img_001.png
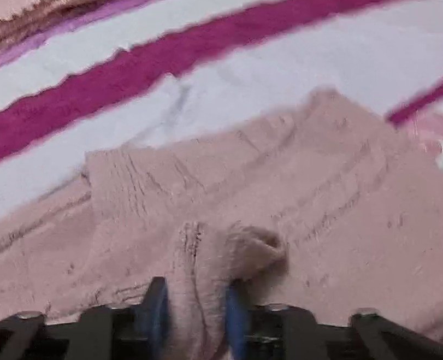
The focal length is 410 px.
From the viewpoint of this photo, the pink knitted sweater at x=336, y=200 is 194 mm away.
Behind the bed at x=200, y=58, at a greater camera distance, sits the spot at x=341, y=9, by 70 mm.
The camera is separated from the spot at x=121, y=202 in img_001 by 234 mm.
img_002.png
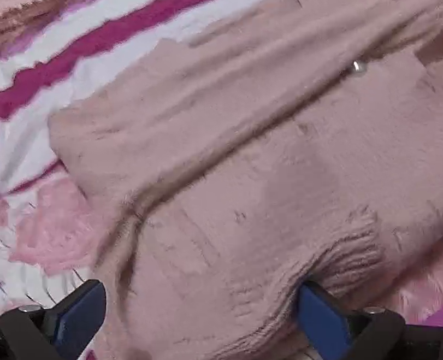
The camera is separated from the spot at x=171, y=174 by 252 mm.
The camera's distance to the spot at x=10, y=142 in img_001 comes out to 372 mm.
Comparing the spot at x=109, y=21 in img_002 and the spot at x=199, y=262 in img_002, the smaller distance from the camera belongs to the spot at x=199, y=262 in img_002.
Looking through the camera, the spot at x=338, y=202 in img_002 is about 184 mm away.
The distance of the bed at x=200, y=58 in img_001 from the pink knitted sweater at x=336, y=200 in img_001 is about 283 mm.
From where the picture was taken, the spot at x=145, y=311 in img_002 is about 193 mm away.
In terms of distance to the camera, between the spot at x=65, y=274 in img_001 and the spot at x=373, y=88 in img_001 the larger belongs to the spot at x=373, y=88 in img_001.
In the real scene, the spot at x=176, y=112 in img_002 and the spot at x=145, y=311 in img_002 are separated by 155 mm, point to point.
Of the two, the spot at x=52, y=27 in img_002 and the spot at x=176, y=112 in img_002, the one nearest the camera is the spot at x=176, y=112 in img_002.
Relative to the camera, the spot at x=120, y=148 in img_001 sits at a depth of 271 mm.
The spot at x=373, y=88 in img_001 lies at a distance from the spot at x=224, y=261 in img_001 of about 216 mm.
